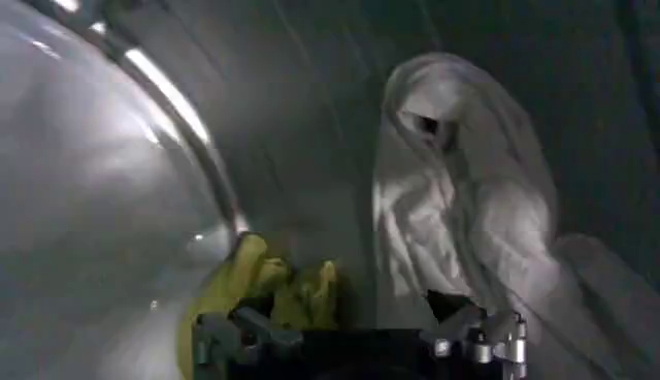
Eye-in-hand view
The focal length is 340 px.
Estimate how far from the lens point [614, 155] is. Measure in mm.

265 mm

